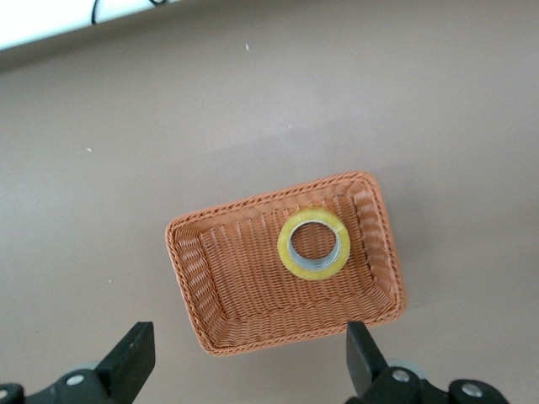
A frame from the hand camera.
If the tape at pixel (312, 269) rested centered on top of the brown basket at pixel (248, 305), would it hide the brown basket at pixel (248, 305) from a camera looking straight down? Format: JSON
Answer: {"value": "no"}
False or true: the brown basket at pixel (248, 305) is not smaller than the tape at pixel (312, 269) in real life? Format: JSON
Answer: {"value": "true"}
